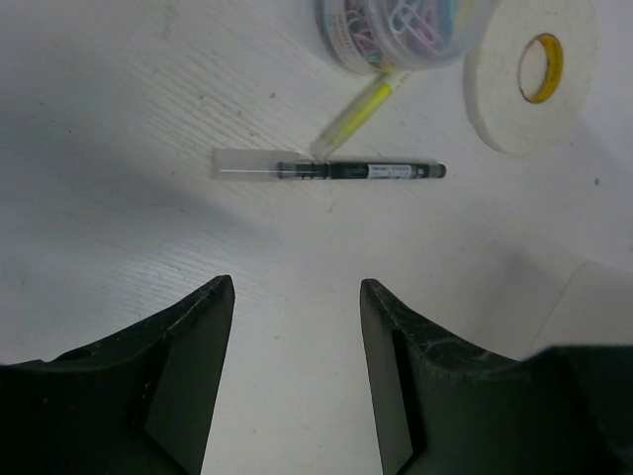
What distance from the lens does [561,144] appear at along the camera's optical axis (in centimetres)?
29.1

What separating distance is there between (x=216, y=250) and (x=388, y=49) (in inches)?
4.87

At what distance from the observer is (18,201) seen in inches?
6.23

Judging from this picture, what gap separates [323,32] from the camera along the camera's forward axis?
19.0 centimetres

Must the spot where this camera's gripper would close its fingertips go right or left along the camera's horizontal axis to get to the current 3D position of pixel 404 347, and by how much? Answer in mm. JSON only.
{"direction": "right", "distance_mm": 25}

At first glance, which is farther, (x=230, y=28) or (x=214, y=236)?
(x=214, y=236)

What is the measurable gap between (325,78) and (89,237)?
0.137 metres

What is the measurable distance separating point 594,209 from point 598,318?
3.67 inches

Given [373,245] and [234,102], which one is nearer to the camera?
[234,102]

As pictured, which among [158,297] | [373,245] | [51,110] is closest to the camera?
[51,110]

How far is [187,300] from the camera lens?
0.376 ft

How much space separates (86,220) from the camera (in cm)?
17.1

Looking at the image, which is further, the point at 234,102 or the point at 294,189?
the point at 294,189

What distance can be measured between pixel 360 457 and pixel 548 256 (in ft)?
0.742

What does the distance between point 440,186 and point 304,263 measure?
0.104 m

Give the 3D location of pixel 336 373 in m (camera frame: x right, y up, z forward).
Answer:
(0.019, -0.090, 0.263)

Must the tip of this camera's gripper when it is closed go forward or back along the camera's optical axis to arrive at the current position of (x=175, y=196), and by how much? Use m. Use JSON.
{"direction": "forward", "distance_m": 0.035}

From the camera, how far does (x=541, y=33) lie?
24.3 centimetres

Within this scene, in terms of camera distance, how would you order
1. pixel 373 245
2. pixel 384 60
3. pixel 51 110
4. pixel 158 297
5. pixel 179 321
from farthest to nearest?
1. pixel 373 245
2. pixel 158 297
3. pixel 384 60
4. pixel 51 110
5. pixel 179 321

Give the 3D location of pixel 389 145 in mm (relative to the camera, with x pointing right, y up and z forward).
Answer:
(47, 56, 226)

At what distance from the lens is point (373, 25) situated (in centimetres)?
15.3

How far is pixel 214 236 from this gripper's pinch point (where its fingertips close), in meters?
0.068

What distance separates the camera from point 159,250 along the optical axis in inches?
7.42

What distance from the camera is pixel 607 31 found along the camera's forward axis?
27.6 cm

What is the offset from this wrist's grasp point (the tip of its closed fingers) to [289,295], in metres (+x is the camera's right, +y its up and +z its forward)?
(-0.006, -0.015, 0.079)

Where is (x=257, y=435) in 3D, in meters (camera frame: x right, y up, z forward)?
(-0.033, -0.126, 0.250)

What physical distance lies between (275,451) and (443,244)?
18.2 centimetres
